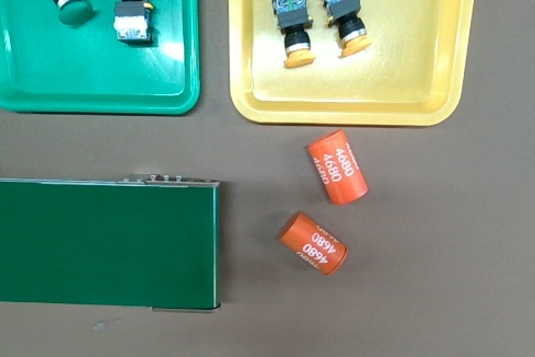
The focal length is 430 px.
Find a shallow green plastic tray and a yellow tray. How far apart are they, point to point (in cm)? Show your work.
Shallow green plastic tray: at (39, 64), depth ≈ 50.3 cm
Yellow tray: at (402, 82), depth ≈ 50.4 cm
Difference across the image ≈ 43.4 cm
Depth difference = 50.4 - 50.3 = 0.1 cm
Distance = sqrt(difference across the image^2 + depth difference^2) = sqrt(43.4^2 + 0.1^2) = 43.4 cm
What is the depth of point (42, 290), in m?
0.509
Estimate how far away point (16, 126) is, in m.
0.525
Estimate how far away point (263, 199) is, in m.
0.549
